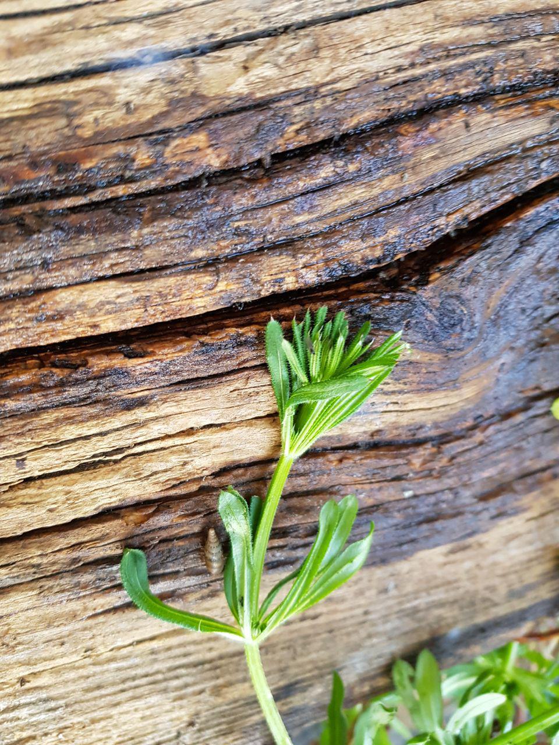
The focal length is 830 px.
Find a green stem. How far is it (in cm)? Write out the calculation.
Pixel: (268, 524)
Edges: (253, 617), (283, 455)
Span in pixels = √((283 - 253)² + (617 - 455)²) = 165 px
True span ≈ 2.7 cm
Depth = focal length × true span / span in pixels = 830 × 2.7 / 165 = 13.6 cm
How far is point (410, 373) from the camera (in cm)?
14.8
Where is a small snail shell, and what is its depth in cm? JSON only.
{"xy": [213, 553], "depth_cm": 14.2}
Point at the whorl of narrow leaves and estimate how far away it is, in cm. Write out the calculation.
Pixel: (322, 374)
Edges: (282, 442), (369, 323)
Span in pixels = √((369 - 282)² + (442 - 323)²) = 147 px
True span ≈ 2.3 cm
Depth = focal length × true span / span in pixels = 830 × 2.3 / 147 = 13.0 cm
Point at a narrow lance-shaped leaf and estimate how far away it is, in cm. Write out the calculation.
Pixel: (239, 547)
Edges: (231, 489), (247, 631)
Span in pixels = √((247 - 231)² + (631 - 489)²) = 143 px
True span ≈ 2.2 cm
Depth = focal length × true span / span in pixels = 830 × 2.2 / 143 = 12.8 cm
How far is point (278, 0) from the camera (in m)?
0.137
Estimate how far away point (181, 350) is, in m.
0.136
